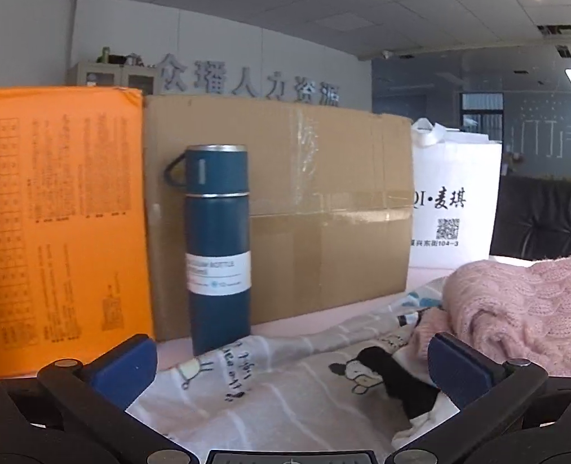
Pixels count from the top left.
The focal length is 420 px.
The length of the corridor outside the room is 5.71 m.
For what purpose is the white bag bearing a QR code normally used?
Carrying
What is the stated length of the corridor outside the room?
5.71 m
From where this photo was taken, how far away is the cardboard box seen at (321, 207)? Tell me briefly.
In camera coordinates, the cardboard box seen at (321, 207) has a depth of 21.9 inches.
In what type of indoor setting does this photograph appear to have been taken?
An office
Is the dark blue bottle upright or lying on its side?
Upright
